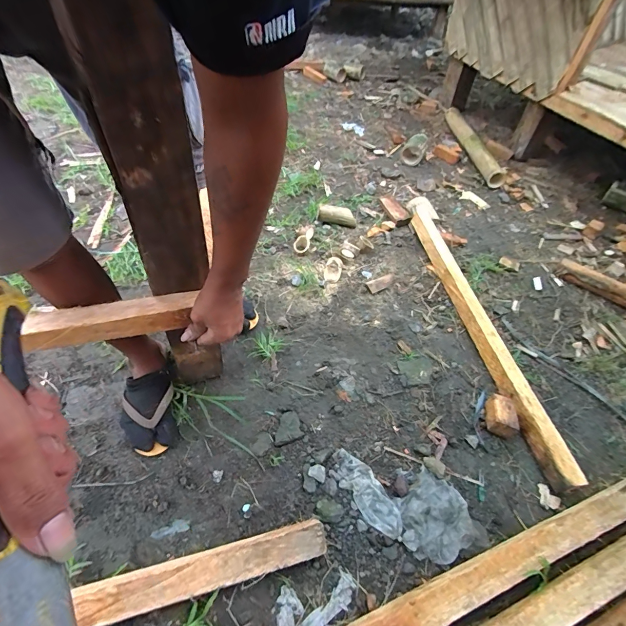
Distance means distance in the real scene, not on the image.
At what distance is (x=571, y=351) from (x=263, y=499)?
863 mm

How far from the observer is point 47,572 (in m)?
0.17

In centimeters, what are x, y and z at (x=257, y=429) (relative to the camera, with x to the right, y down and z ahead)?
(-11.7, 24.5, 73.2)

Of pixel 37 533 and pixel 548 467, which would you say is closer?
pixel 37 533

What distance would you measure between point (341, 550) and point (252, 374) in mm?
392

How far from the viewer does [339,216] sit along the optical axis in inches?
46.60

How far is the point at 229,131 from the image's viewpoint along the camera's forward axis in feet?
1.03

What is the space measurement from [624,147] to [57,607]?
1.79m

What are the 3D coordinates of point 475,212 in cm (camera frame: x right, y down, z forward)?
(62.8, -38.9, 134.4)

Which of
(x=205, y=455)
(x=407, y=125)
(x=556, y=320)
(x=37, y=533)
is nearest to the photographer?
(x=37, y=533)

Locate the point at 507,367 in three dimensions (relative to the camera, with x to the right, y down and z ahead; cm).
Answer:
(46.0, 12.8, 82.3)

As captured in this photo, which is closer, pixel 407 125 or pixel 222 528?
pixel 222 528

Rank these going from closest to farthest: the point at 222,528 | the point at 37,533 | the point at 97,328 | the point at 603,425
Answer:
the point at 37,533 < the point at 97,328 < the point at 222,528 < the point at 603,425

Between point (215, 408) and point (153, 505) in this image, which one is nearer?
point (153, 505)

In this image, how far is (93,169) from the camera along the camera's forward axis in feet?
4.26

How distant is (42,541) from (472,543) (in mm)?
672

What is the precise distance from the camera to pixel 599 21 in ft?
3.98

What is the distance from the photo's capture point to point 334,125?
179.8 centimetres

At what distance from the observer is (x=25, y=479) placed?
0.17 metres

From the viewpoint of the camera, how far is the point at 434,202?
4.437ft

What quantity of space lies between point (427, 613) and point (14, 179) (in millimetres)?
778

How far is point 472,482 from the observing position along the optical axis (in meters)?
0.70

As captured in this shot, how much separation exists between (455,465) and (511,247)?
814 millimetres
